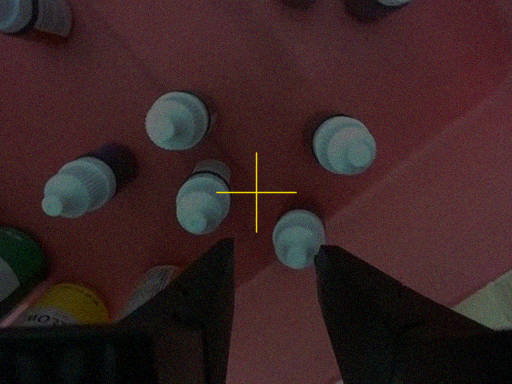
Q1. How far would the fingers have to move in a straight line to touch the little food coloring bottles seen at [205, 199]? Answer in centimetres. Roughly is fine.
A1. 3cm in a straight line.

